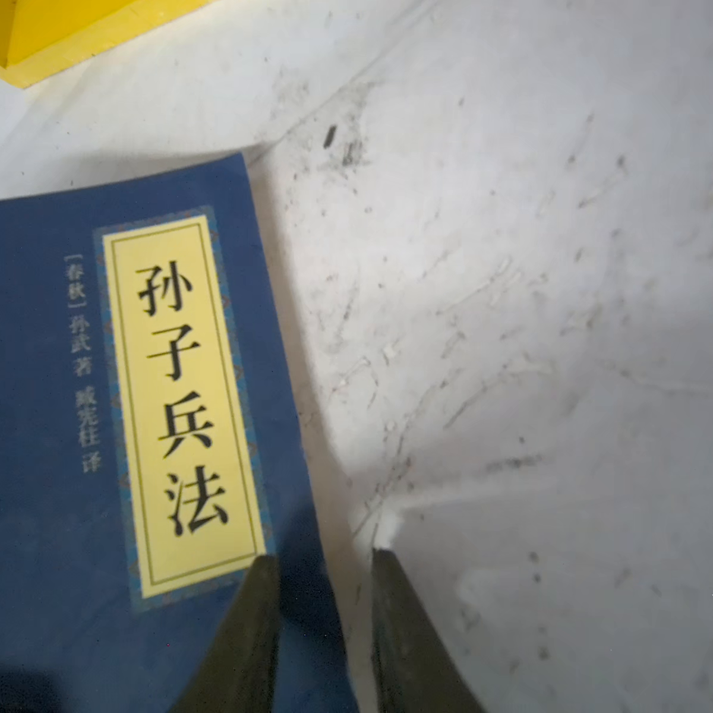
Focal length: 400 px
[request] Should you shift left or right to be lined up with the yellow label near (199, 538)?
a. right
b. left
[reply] b. left
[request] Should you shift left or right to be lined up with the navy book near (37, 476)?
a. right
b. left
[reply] b. left
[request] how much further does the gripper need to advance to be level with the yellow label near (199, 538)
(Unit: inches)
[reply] 0.3 inches
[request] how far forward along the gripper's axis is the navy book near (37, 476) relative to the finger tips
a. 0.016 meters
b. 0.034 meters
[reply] a. 0.016 meters
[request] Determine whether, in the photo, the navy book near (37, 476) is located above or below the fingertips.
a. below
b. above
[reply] b. above
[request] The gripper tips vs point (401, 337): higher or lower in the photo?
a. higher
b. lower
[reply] b. lower
